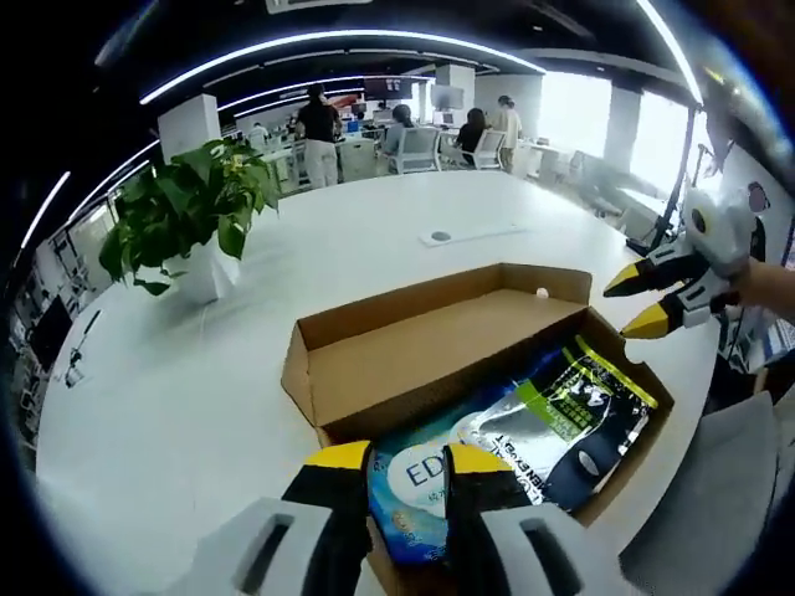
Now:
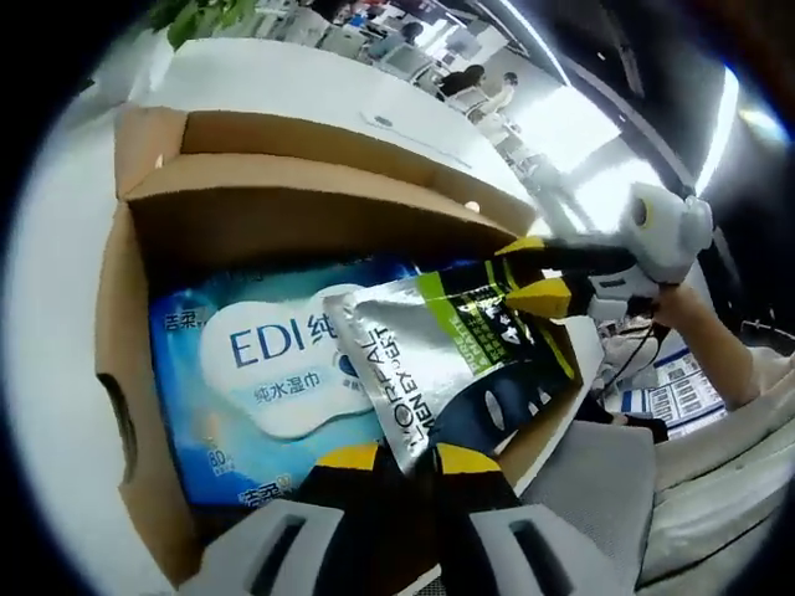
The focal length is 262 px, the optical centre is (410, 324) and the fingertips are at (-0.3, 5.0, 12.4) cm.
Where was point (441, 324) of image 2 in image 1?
[539, 417]
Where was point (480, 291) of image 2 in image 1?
[564, 375]
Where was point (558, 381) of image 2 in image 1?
[643, 417]
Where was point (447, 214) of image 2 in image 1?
[518, 340]
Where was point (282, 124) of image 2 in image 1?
[364, 306]
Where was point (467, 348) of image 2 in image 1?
[561, 426]
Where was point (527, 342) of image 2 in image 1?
[609, 398]
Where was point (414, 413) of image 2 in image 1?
[530, 482]
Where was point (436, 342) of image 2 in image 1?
[538, 431]
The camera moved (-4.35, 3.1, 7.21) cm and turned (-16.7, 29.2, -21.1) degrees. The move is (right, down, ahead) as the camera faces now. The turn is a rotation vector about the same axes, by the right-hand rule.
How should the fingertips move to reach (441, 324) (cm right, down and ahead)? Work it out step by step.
In image 1: (539, 417)
Lens distortion: too large to triangulate
Depth by eye: about 16.2 cm
Right of the camera = (x - centre x) * depth / focal length = (441 - 410) * 16.2 / 262 = 1.9 cm
Down from the camera = (y - centre y) * depth / focal length = (324 - 324) * 16.2 / 262 = 0.0 cm
From the fingertips = (right, down, depth) - fingertips = (1.9, 0.0, 16.2) - (-0.3, 5.0, 12.4) = (2.2, -5.0, 3.8) cm
If I closed now, would that point be between the fingertips? no
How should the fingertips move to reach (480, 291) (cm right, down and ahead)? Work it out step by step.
In image 1: (564, 375)
Lens distortion: too large to triangulate
Depth by eye: about 19.1 cm
Right of the camera: about 5.3 cm
Down from the camera: about -2.5 cm
From the fingertips = (right, down, depth) - fingertips = (5.3, -2.5, 19.1) - (-0.3, 5.0, 12.4) = (5.6, -7.5, 6.7) cm
If I closed now, would that point be between the fingertips? no
